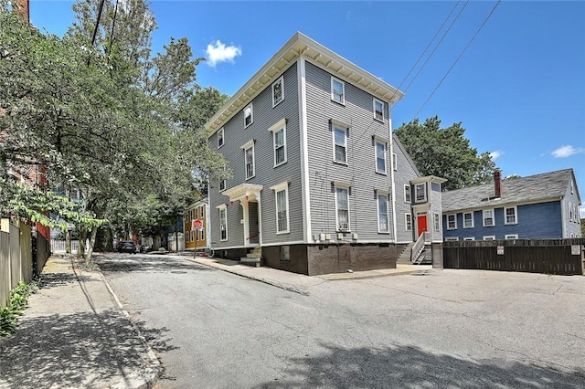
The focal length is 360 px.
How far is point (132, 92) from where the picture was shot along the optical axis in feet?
36.8

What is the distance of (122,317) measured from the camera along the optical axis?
7.04m

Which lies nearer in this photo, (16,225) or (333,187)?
(16,225)

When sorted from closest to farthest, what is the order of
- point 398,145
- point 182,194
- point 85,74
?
1. point 85,74
2. point 182,194
3. point 398,145

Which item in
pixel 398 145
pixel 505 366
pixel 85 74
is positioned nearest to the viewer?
pixel 505 366

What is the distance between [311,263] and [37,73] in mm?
10348

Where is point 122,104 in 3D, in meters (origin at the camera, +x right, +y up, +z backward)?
(-4.46, 2.35, -9.37)

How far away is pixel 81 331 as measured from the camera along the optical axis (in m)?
5.98

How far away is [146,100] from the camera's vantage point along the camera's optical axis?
11.7 m

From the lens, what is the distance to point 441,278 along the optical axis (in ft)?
46.7

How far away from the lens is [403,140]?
145 ft

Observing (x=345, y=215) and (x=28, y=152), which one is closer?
(x=28, y=152)

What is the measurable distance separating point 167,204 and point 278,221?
18598 millimetres

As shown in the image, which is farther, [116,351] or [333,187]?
[333,187]

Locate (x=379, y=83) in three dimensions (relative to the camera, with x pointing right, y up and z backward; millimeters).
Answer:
(4371, 5562, -17938)

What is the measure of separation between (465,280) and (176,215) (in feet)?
94.2

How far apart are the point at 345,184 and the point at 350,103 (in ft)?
13.2

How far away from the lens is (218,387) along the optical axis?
4.07m

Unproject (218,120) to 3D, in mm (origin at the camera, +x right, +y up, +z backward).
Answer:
(-4439, 4439, -21609)

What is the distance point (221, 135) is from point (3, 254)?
634 inches

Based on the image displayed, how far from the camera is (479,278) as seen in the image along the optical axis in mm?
14188

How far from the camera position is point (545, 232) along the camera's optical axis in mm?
24766

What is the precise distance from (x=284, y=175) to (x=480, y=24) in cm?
890
